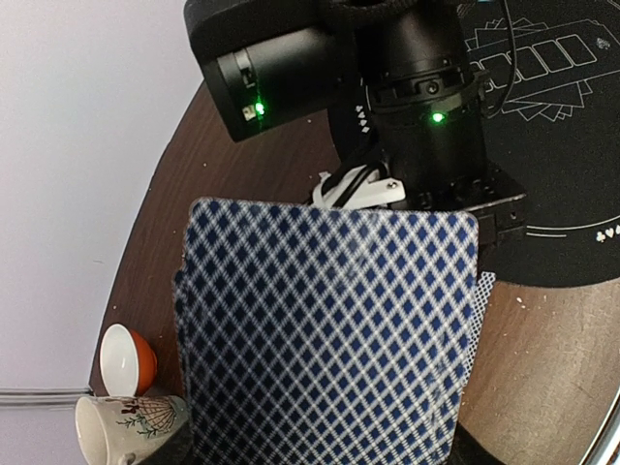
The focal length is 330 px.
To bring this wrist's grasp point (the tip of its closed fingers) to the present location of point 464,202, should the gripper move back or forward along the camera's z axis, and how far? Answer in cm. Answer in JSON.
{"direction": "forward", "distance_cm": 4.3}

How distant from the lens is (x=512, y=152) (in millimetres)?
266

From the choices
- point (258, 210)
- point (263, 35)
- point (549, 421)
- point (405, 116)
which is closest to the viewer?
point (258, 210)

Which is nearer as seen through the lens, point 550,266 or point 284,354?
point 284,354

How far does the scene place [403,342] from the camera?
6.0cm

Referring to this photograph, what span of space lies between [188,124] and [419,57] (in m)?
0.496

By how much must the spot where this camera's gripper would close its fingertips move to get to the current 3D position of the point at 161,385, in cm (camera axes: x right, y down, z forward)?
(-23.3, 15.8, 31.6)

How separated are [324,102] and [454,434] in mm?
129

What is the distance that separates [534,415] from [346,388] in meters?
0.261

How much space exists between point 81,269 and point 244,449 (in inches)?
23.05

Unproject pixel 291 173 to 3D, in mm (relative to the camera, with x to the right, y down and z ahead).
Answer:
(-33, -81, 381)

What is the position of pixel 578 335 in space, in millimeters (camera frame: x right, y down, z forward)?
(220, 79, 208)

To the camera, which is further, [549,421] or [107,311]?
[107,311]

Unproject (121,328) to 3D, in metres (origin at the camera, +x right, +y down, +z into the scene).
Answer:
(-0.284, 0.125, 0.399)

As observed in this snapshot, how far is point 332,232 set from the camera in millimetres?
61

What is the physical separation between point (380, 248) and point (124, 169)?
573mm

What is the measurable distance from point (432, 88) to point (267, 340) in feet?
0.415

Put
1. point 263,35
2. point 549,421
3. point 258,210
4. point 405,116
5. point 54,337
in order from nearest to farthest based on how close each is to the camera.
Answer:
point 258,210
point 263,35
point 405,116
point 549,421
point 54,337

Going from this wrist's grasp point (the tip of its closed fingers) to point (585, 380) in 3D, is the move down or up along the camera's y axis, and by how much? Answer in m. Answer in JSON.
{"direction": "down", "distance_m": 0.065}

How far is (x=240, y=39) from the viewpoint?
9.9 cm

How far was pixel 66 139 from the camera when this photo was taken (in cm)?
38.7

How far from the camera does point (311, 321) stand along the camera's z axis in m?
0.061

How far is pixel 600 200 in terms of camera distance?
218 millimetres

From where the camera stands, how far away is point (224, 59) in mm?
104

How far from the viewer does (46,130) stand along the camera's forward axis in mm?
355

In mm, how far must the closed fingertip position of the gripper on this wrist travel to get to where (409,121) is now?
124

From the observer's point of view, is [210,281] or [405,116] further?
[405,116]
